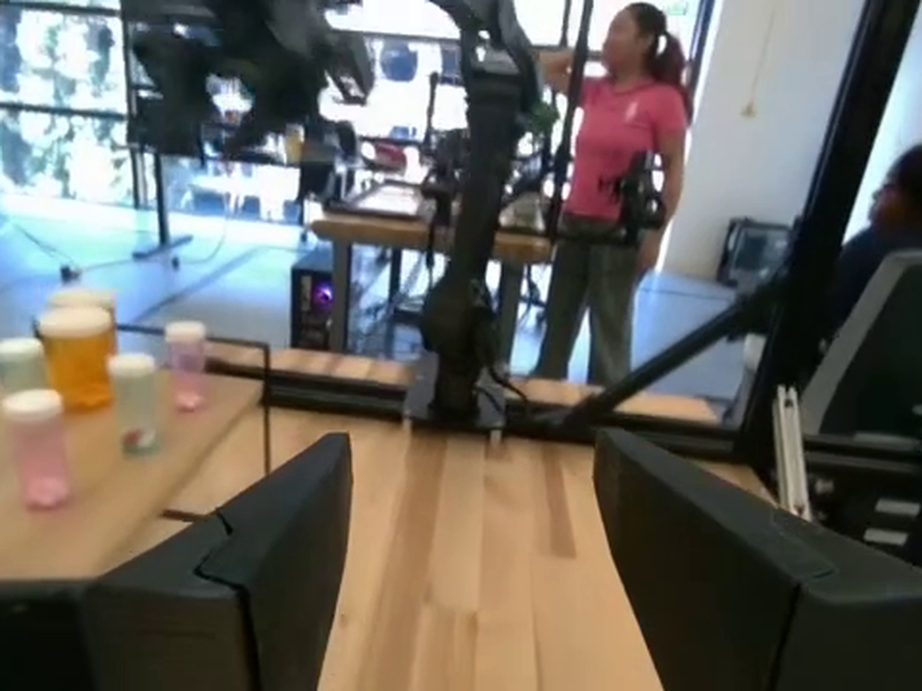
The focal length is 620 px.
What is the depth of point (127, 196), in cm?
459.1
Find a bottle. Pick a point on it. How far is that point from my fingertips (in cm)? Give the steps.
Where the fingertips would meet: at (472, 460), depth: about 11.0 cm
Bottle: at (31, 405), depth: about 31.9 cm
Ahead = object depth - fingertip depth = 31.9 - 11.0 = 20.9 cm
Right of the fingertips: about -20.8 cm
Down from the fingertips: about 0.9 cm
Total distance = sqrt(ahead^2 + right^2 + down^2) = sqrt(20.9^2 + (-20.8)^2 + 0.9^2) = 29.5 cm
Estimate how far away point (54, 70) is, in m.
4.30
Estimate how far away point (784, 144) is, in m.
4.68
